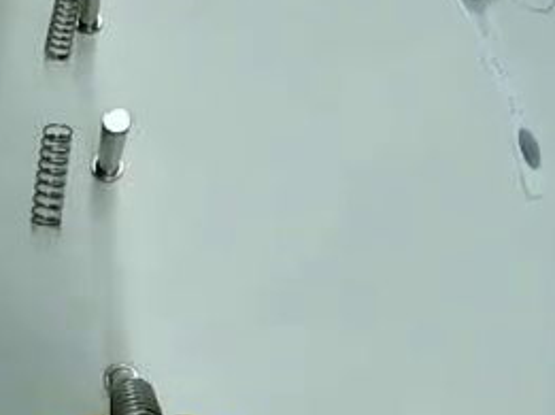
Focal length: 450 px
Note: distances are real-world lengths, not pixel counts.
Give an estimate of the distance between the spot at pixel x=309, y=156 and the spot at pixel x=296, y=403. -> approximately 142 mm
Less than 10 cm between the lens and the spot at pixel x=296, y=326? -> no
